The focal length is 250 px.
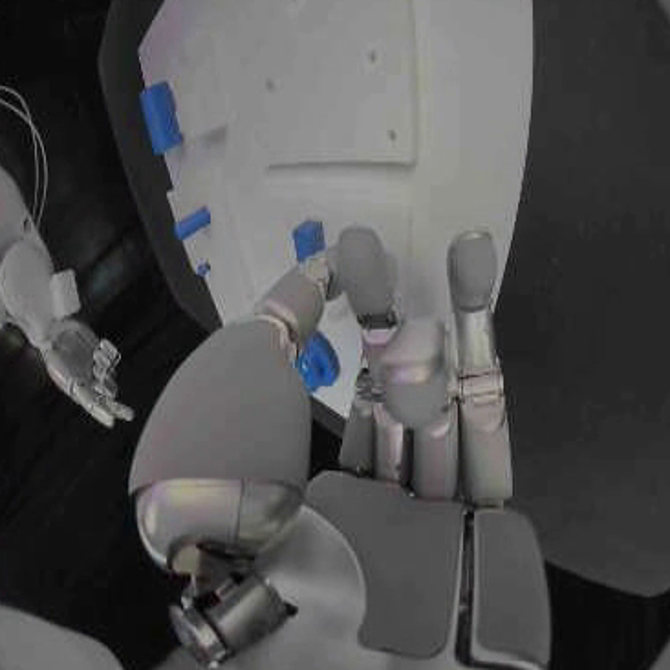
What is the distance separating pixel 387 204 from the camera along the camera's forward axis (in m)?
0.12

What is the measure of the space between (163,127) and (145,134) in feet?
0.63

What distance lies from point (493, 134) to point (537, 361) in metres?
0.10

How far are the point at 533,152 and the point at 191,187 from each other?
312mm

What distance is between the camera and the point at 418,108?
0.09 m

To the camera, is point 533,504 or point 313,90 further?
point 533,504

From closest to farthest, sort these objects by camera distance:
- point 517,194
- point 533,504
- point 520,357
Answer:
1. point 517,194
2. point 520,357
3. point 533,504

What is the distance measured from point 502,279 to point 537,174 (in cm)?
4.7

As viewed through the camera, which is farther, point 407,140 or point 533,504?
point 533,504

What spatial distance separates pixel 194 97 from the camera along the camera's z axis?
0.14m

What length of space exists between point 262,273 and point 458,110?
20.5 centimetres

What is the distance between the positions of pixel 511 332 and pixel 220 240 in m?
0.27

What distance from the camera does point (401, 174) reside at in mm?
112

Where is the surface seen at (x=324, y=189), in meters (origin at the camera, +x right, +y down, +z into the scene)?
(-0.006, -0.073, 0.143)

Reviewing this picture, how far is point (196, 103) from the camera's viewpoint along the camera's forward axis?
0.472 feet

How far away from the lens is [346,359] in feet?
0.73

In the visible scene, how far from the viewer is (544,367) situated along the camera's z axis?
0.377ft

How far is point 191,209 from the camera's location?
25.1 centimetres

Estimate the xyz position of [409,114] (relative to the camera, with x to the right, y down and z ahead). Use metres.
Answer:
(0.032, -0.077, 0.088)

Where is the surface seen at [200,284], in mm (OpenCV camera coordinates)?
(-253, -76, 418)

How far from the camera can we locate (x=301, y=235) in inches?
5.62

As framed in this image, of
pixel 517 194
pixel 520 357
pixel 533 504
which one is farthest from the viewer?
pixel 533 504

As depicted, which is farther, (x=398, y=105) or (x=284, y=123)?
(x=284, y=123)
